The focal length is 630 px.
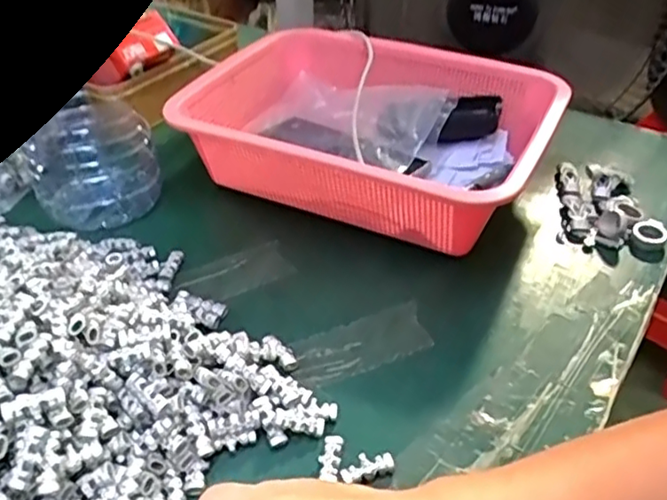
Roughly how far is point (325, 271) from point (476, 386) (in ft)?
0.472

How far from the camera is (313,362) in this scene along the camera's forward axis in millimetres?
416

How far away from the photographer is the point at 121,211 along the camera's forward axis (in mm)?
544

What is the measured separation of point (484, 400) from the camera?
0.393m

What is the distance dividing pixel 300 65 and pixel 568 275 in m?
0.337

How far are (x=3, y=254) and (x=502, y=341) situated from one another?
1.157 feet

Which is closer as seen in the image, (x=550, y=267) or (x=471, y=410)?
(x=471, y=410)

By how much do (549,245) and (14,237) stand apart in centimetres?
41.7

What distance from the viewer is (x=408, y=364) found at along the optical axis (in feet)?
1.366

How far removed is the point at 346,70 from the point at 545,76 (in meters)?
0.187

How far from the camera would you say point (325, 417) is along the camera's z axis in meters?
0.378

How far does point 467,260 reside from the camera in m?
0.487

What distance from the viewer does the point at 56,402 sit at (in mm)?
330

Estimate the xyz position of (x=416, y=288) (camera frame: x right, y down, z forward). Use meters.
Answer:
(0.061, 0.028, 0.468)

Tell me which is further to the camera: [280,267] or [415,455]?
[280,267]

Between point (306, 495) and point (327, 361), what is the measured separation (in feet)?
0.486

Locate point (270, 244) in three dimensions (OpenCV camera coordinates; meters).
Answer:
(-0.050, -0.005, 0.511)

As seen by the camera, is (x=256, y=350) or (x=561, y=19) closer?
(x=256, y=350)

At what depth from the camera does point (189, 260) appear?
0.499 m

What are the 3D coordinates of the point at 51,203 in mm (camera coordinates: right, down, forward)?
(-233, -38, 524)

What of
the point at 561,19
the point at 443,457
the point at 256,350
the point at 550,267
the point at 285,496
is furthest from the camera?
the point at 561,19

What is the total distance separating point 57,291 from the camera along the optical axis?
0.400 metres

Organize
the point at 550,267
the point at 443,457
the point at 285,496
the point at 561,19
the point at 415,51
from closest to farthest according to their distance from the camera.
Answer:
the point at 285,496, the point at 443,457, the point at 550,267, the point at 415,51, the point at 561,19
